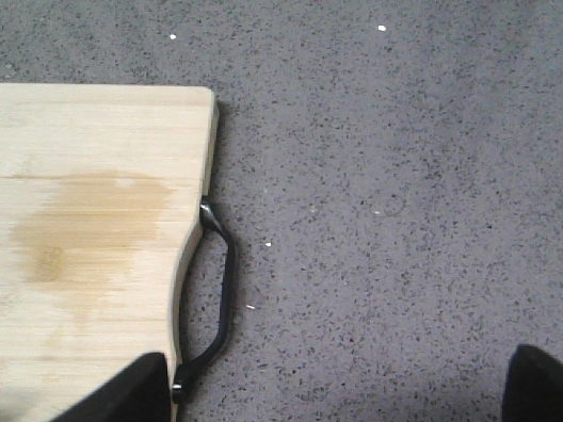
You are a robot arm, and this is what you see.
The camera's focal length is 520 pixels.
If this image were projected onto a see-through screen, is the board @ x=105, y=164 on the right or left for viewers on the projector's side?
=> left
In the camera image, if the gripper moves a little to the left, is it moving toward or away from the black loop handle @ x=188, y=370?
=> toward
